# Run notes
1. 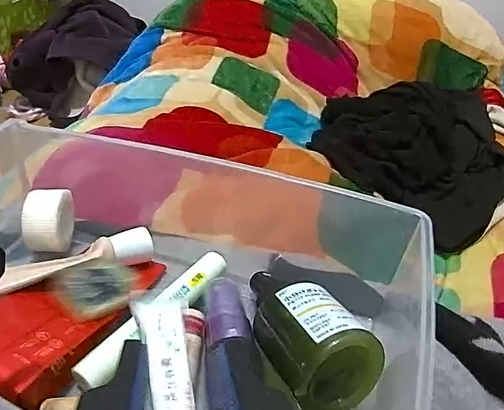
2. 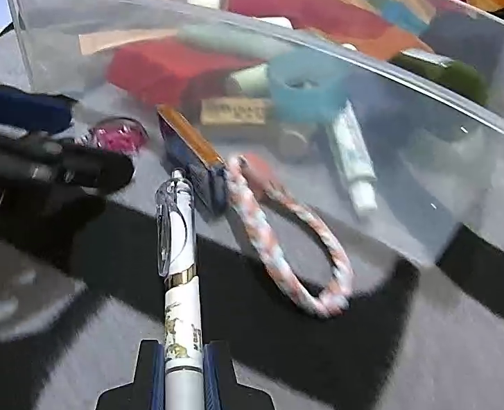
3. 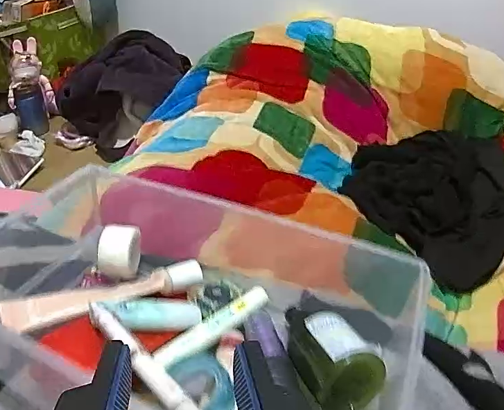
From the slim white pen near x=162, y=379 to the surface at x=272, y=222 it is 4.8 inches.
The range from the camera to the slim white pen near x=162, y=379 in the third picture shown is 7.4 inches.
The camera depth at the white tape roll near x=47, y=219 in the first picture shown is 8.9 inches.
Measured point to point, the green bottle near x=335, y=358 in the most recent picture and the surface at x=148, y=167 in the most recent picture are 16.8 inches apart.
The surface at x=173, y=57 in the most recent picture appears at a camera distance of 42.9 inches.
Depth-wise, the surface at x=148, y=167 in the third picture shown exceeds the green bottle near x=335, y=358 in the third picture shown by 14.3 inches.
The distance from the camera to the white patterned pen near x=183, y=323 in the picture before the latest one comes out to 4.7 inches.
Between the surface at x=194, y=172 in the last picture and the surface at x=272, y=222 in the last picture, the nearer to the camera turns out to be the surface at x=272, y=222 in the last picture.
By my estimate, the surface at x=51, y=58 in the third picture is 59.6 inches from the camera.
